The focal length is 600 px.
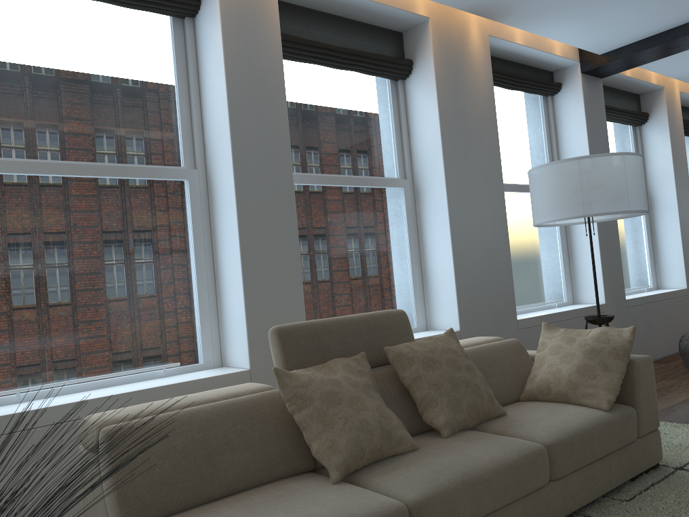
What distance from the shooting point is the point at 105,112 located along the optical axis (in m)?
3.29

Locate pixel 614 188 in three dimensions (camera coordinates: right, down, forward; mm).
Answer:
(1603, -413, 3574)

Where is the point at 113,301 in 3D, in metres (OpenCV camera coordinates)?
(-1.23, 0.23, 3.20)

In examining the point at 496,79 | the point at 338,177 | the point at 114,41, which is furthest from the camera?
the point at 496,79

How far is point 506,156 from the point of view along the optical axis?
18.2 feet

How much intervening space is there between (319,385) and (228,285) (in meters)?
1.24

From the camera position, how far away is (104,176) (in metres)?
3.21

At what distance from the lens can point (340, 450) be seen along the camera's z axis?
223 centimetres

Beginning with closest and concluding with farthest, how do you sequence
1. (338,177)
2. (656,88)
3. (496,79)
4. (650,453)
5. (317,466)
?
1. (317,466)
2. (650,453)
3. (338,177)
4. (496,79)
5. (656,88)

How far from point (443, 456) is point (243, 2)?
8.83 ft

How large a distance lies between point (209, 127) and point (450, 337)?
184 cm

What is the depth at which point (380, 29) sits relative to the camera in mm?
4541

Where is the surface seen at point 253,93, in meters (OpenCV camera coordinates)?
(-0.52, -0.95, 3.45)

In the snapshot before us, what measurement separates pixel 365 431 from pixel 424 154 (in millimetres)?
2744

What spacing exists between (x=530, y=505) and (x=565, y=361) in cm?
95

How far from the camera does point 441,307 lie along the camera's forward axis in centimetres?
451

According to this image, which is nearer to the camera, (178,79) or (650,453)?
(650,453)

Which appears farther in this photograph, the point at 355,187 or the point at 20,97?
the point at 355,187

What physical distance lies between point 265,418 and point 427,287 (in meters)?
2.50

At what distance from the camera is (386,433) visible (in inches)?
93.3

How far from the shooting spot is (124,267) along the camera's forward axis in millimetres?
3246

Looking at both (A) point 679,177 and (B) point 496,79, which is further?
(A) point 679,177

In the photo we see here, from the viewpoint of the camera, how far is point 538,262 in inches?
222
